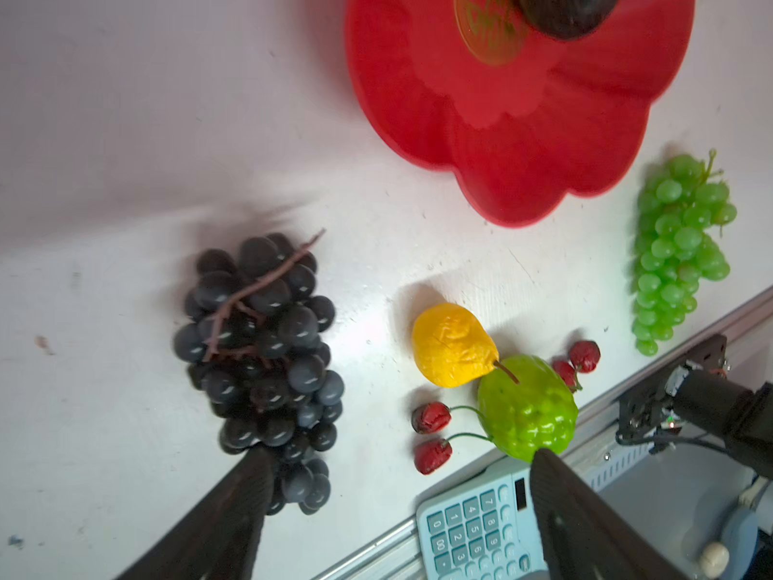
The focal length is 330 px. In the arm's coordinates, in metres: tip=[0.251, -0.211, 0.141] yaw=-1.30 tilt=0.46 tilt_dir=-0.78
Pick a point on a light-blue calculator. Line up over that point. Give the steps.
Light-blue calculator: at (476, 524)
Spot straight below the gripper: (326, 342)
Error right in the picture ≈ 0.127 m
Error up in the picture ≈ -0.195 m
Picture right, in the arm's axes = (cos(yaw), sin(yaw)) = (cos(-1.30), sin(-1.30)) = (0.267, -0.964)
Picture up, in the arm's axes = (-sin(yaw), cos(yaw)) = (0.964, 0.267)
Move = error right × picture right + error up × picture up = 0.127 × (0.267, -0.964) + (-0.195) × (0.964, 0.267) = (-0.154, -0.174) m
New position = tip + move = (0.251, -0.211) + (-0.154, -0.174) = (0.097, -0.385) m
Distance to move = √((-0.154)² + (-0.174)²) = 0.232 m
Lined up before the move (within 0.02 m)? 0.232 ≥ 0.02, so no
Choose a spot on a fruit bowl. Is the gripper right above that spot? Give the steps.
Fruit bowl: at (501, 105)
Spot straight below the gripper: (326, 342)
Error right in the picture ≈ 0.137 m
Error up in the picture ≈ 0.132 m
Picture right, in the arm's axes = (cos(yaw), sin(yaw)) = (cos(-1.30), sin(-1.30)) = (0.267, -0.964)
Picture up, in the arm's axes = (-sin(yaw), cos(yaw)) = (0.964, 0.267)
Move = error right × picture right + error up × picture up = 0.137 × (0.267, -0.964) + 0.132 × (0.964, 0.267) = (0.164, -0.097) m
New position = tip + move = (0.251, -0.211) + (0.164, -0.097) = (0.415, -0.308) m
Distance to move = √(0.164² + (-0.097)²) = 0.191 m
Lined up (within 0.02 m)? 0.191 ≥ 0.02, so no
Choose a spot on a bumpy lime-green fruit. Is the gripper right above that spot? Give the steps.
Bumpy lime-green fruit: at (527, 412)
Spot straight below the gripper: (326, 342)
Error right in the picture ≈ 0.137 m
Error up in the picture ≈ -0.067 m
Picture right, in the arm's axes = (cos(yaw), sin(yaw)) = (cos(-1.30), sin(-1.30)) = (0.267, -0.964)
Picture up, in the arm's axes = (-sin(yaw), cos(yaw)) = (0.964, 0.267)
Move = error right × picture right + error up × picture up = 0.137 × (0.267, -0.964) + (-0.067) × (0.964, 0.267) = (-0.028, -0.150) m
New position = tip + move = (0.251, -0.211) + (-0.028, -0.150) = (0.223, -0.361) m
Distance to move = √((-0.028)² + (-0.150)²) = 0.153 m
Lined up (within 0.02 m)? 0.153 ≥ 0.02, so no
